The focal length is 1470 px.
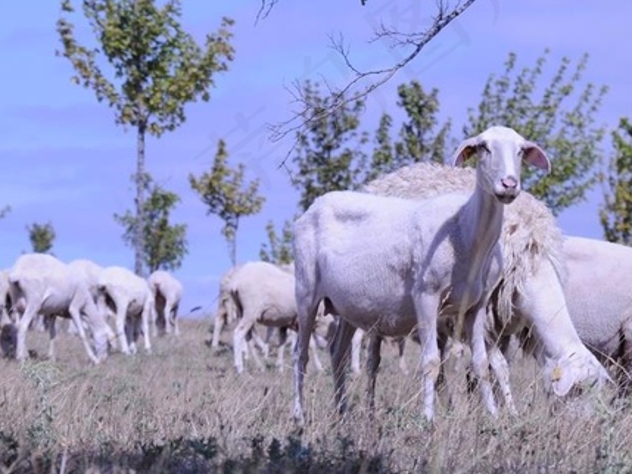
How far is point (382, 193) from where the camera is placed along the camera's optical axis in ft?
46.7

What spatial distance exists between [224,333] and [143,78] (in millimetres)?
6894

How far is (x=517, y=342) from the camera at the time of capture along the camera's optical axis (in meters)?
14.4

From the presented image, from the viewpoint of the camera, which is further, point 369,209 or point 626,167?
point 626,167

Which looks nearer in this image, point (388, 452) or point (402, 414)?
point (388, 452)

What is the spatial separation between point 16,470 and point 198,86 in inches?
1168

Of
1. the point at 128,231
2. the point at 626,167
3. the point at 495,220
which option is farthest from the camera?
the point at 128,231

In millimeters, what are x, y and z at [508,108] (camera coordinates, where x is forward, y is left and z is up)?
(43142, -5701, 3808)

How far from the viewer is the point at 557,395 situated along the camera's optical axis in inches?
437

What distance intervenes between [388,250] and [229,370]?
9653 millimetres

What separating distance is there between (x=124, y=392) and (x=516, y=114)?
31786 millimetres

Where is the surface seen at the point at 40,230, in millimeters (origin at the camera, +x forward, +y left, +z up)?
(68253, 12689, 312)

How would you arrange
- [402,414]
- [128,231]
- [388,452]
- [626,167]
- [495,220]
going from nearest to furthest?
1. [388,452]
2. [402,414]
3. [495,220]
4. [626,167]
5. [128,231]

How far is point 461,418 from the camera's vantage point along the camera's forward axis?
8795 millimetres

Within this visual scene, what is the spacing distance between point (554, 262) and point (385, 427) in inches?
203

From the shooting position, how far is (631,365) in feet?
44.8

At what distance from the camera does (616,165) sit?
44.0 m

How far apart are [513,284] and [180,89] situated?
24.3 meters

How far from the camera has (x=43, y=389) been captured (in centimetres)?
988

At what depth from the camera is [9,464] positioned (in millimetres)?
7899

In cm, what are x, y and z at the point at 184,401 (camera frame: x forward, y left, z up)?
(1093, 97, -121)

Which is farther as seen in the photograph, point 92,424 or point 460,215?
point 460,215

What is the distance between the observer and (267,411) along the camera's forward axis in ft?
35.1
